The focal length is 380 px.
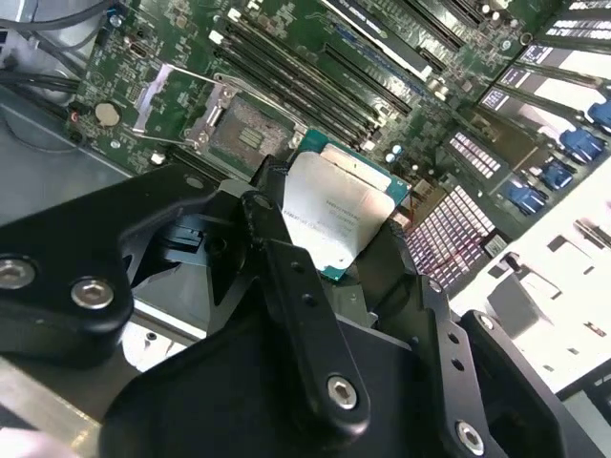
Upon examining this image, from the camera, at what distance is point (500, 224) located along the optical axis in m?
0.245

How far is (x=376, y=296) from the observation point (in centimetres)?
13.7

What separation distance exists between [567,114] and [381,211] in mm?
162

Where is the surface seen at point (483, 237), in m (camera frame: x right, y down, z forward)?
(0.121, 0.007, 0.255)

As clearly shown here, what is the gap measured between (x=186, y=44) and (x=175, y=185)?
0.248m

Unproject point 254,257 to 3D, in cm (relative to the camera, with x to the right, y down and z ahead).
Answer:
(-1.2, 0.8, 9.5)

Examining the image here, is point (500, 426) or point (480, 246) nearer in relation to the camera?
point (500, 426)

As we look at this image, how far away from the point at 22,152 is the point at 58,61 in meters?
0.091

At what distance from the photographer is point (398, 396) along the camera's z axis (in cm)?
7.8

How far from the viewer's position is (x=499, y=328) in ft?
0.376

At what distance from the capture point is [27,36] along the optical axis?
307 mm

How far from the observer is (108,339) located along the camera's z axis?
6.1 cm

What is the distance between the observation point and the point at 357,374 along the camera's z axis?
6.9 centimetres

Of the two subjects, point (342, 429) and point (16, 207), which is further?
point (16, 207)

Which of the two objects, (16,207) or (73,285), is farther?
(16,207)

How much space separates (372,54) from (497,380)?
270mm

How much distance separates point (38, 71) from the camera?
1.075 ft
